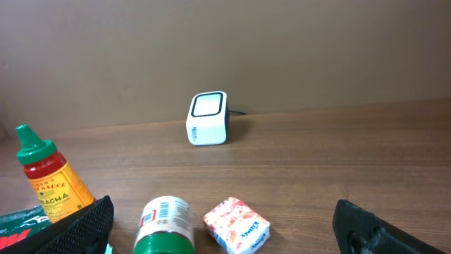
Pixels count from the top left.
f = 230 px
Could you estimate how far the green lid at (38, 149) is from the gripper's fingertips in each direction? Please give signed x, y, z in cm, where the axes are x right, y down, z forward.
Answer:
-22.7, -0.7, 18.2
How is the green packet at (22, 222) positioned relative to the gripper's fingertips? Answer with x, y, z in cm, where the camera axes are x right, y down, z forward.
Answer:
-32.4, 12.1, 27.1
